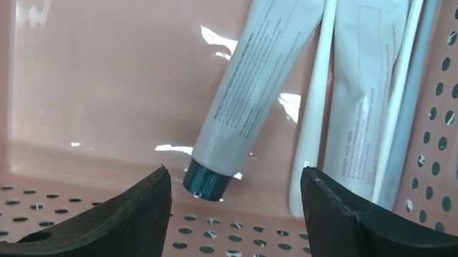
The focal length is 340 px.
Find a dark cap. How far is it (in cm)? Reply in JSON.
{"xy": [204, 183], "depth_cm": 20.5}
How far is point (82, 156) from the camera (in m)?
0.23
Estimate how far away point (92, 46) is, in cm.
22.0
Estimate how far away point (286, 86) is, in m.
0.22
